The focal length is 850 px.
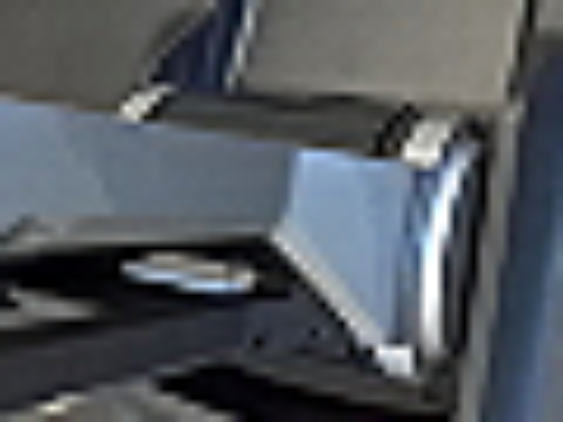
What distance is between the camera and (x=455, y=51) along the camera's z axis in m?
0.461

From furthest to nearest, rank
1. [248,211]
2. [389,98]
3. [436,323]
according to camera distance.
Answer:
[389,98] → [436,323] → [248,211]

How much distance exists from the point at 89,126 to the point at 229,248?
0.333 ft

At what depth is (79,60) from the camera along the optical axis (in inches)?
21.55

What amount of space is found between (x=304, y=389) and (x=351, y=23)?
0.213 metres

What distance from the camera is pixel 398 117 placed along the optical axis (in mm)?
360

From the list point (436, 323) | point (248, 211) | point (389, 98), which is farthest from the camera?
point (389, 98)

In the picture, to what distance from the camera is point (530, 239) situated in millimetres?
385

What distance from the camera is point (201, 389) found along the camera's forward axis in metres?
0.476

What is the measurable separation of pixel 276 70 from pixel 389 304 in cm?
21.9

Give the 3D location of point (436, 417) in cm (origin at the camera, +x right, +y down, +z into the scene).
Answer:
(7.8, 10.3, 42.2)

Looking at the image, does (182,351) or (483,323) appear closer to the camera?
(182,351)

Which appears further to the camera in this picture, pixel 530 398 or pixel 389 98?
pixel 389 98

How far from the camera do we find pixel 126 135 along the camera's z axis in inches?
7.94

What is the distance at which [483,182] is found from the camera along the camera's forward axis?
1.203 ft

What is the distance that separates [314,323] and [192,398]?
17.1 centimetres

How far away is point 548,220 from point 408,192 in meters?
0.091

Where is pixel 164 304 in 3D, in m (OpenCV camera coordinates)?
(-0.036, 0.029, 0.271)

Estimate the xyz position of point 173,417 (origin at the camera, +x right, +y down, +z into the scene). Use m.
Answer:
(-0.058, 0.113, 0.478)

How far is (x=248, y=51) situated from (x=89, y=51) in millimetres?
103

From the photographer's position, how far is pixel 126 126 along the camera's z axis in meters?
0.205

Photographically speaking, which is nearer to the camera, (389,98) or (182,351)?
(182,351)

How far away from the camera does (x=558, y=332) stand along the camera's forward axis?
15.01 inches
